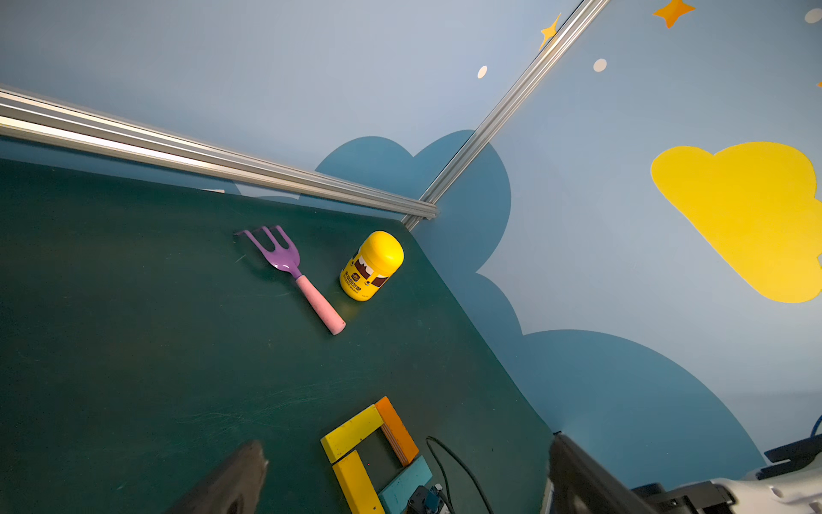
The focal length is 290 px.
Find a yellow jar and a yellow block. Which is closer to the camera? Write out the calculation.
Yellow jar: at (375, 263), depth ≈ 46.0 cm
Yellow block: at (343, 437), depth ≈ 34.2 cm
Depths: 34.2 < 46.0
Closer to the camera: yellow block
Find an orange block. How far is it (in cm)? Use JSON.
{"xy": [406, 450], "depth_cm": 39.0}
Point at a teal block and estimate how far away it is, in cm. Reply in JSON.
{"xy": [415, 477], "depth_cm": 37.8}
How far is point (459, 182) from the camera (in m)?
0.796
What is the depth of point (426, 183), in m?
0.787
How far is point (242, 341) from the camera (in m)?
0.343
